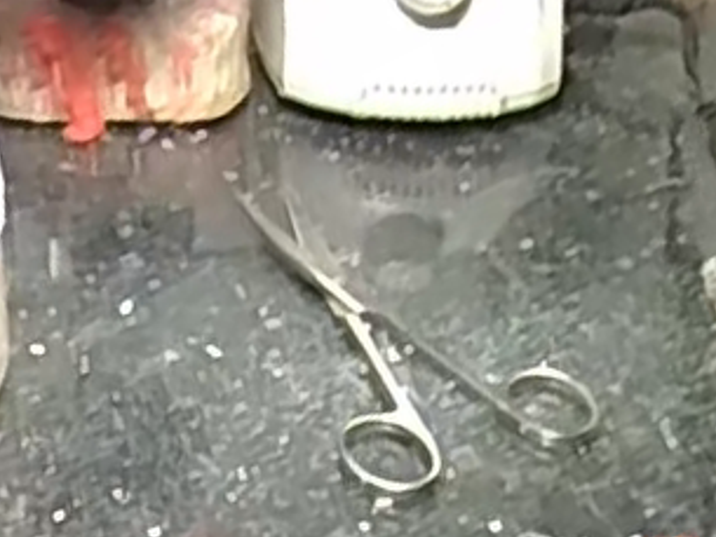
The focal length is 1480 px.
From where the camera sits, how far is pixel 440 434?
0.379 meters

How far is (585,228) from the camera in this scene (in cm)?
47.4

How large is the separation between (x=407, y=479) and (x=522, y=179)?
0.169 meters

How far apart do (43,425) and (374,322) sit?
0.325ft

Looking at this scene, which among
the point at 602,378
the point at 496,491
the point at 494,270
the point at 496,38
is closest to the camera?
the point at 496,491

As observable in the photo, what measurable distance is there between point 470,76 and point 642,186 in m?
0.068

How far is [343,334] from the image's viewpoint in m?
0.413

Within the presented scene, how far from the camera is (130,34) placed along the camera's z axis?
19.37 inches

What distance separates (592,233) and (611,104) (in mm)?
88

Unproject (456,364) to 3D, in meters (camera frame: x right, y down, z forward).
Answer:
(0.027, 0.026, 0.402)

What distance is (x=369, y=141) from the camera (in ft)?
1.672

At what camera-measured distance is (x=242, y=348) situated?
1.325ft

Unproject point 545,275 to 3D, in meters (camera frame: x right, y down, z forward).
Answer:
(0.057, 0.002, 0.449)

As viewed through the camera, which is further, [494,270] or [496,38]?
[496,38]

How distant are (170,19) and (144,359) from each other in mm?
148

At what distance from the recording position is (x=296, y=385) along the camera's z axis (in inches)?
15.48

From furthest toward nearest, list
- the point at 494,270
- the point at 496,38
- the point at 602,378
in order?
the point at 496,38 > the point at 494,270 > the point at 602,378

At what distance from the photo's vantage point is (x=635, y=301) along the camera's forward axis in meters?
0.440

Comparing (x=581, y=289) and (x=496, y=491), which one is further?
(x=581, y=289)

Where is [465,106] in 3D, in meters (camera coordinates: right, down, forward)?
(0.037, -0.055, 0.507)

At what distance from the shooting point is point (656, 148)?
0.521 m

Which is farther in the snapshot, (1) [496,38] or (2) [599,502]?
(1) [496,38]
